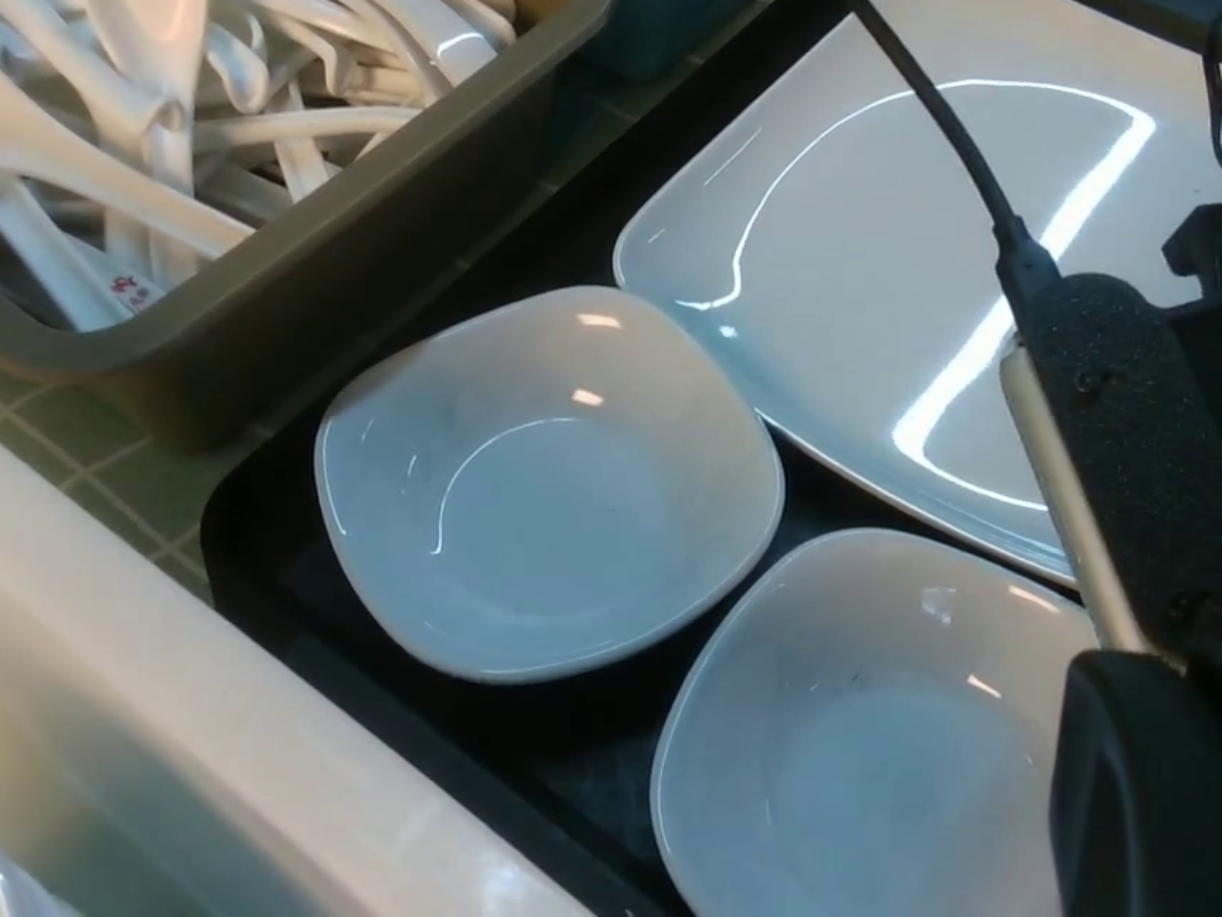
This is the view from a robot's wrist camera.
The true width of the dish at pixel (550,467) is 0.12 m.
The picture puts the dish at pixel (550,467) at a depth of 0.40 m.
